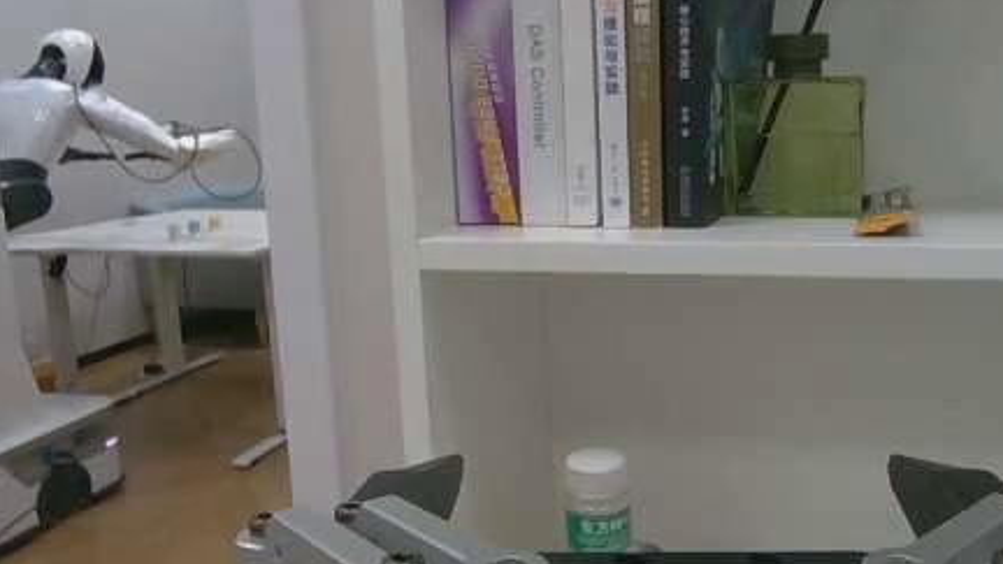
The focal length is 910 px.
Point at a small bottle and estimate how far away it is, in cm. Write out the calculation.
Location: (597, 488)
Opposite edges: (564, 502), (626, 498)
Span in pixels = sqrt((626 - 564)**2 + (502 - 498)**2) = 62 px
Actual span ~ 3.9 cm
Distance from the camera = focal length * actual span / span in pixels = 910 * 3.9 / 62 = 57.2 cm
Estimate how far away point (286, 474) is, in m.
2.892
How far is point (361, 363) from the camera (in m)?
0.840
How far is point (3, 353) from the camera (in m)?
2.432
